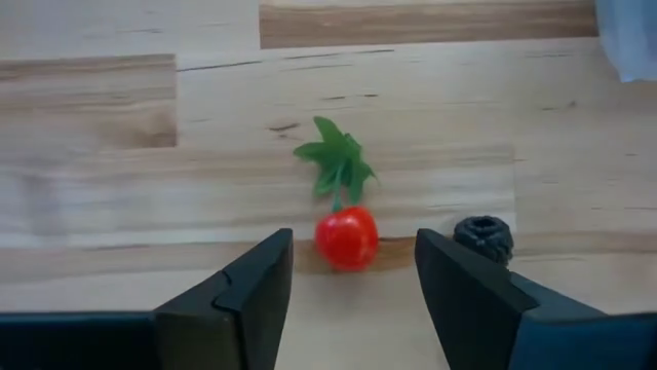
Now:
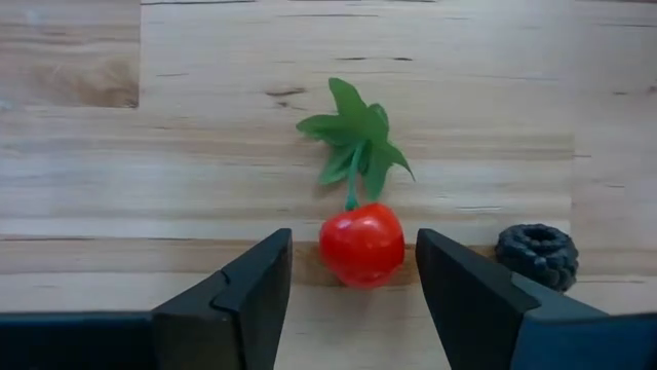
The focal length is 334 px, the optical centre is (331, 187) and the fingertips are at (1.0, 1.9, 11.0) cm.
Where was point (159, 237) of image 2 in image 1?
[193, 242]
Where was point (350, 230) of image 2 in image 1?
[336, 228]
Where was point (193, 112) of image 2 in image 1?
[216, 147]
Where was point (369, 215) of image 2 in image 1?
[350, 216]
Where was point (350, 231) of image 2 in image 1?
[337, 229]
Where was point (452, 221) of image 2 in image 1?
[419, 217]
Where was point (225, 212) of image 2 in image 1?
[243, 220]
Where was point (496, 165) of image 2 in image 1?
[452, 172]
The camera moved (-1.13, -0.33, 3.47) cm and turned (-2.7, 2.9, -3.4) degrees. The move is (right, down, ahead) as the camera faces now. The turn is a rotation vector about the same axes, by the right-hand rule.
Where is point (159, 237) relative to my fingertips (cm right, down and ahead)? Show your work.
Match in image 1: (193, 242)
Lens distortion: small
Corrected for the turn = (193, 242) rotated by (2.7, -2.9, 3.4) degrees = (171, 218)
Shift in y = 218 − 237 = -19 px
Pixels from centre = 218 − 187 = 31 px
Depth = (focal length × move down − pixels from centre × move ahead) / shift = (334 × (-0.33) − 31 × 3.47) / (-19) = (-110.22 − 107.57) / (-19) = -217.79 / (-19) = 11.5 cm
Right of the camera = (x − centre x) × depth / focal length = (159 − 331) × 11.5 / 334 = -5.9 cm
Down from the camera = (y − centre y) × depth / focal length = (237 − 187) × 11.5 / 334 = 1.7 cm
Offset = (right, down, depth) − fingertips = (-5.9, 1.7, 11.5) − (1.0, 1.9, 11.0) = (-6.9, -0.2, 0.5) cm
Between the fingers? no
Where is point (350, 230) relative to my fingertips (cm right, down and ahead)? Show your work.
Match in image 1: (336, 228)
Lens distortion: small
Corrected for the turn = (336, 228) rotated by (2.7, -2.9, 3.4) degrees = (317, 212)
Shift in x = 317 − 350 = -33 px
Pixels from centre = 317 − 331 = -14 px
Depth = (focal length × move right − pixels from centre × move ahead) / shift = (334 × (-1.13) − (-14) × 3.47) / (-33) = (-377.42 − (-48.58)) / (-33) = -328.84 / (-33) = 10.0 cm
Right of the camera = (x − centre x) × depth / focal length = (350 − 331) × 10.0 / 334 = 0.6 cm
Down from the camera = (y − centre y) × depth / focal length = (230 − 187) × 10.0 / 334 = 1.3 cm
Offset = (right, down, depth) − fingertips = (0.6, 1.3, 10.0) − (1.0, 1.9, 11.0) = (-0.4, -0.6, -1.0) cm
Between the fingers? yes
